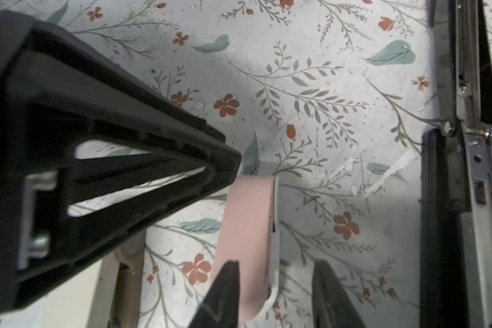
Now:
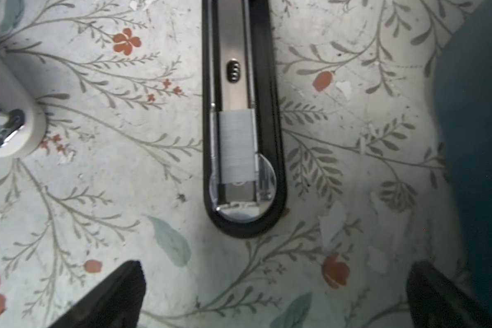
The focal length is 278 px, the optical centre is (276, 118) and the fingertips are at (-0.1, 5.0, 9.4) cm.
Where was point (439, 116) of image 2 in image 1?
out of view
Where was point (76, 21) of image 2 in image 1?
[302, 191]
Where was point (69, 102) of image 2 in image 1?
[290, 271]
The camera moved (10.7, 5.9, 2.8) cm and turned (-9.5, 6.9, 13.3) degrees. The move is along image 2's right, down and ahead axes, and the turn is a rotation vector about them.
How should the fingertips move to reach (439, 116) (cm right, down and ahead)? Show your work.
In image 1: out of view, so can't triangulate
Depth by eye ~ 12.3 cm
Right of the camera = (x - centre x) * depth / focal length = (439 - 276) * 12.3 / 278 = 7.2 cm
Down from the camera = (y - centre y) * depth / focal length = (116 - 118) * 12.3 / 278 = -0.1 cm
Offset = (right, down, depth) - fingertips = (7.2, -0.1, 12.3) - (-0.1, 5.0, 9.4) = (7.3, -5.1, 2.9) cm
Is that point where the fingertips would close? no
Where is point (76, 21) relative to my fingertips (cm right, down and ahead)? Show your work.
In image 1: (302, 191)
Lens distortion: small
With the camera's turn undone = (302, 191) rotated by (9.5, -6.9, -13.3) degrees = (279, 140)
Parallax in x = 279 - 76 = 203 px
Pixels from centre = 279 - 276 = 3 px
Depth = (focal length * move right - pixels from centre * move ahead) / parallax = (278 * 10.7 - 3 * 2.8) / 203 = (2974.6 - 8.4) / 203 = 2966.2 / 203 = 14.6 cm
Right of the camera ~ -10.5 cm
Down from the camera ~ -4.8 cm
Offset = (right, down, depth) - fingertips = (-10.5, -4.8, 14.6) - (-0.1, 5.0, 9.4) = (-10.4, -9.8, 5.2) cm
Is that point where the fingertips would close? no
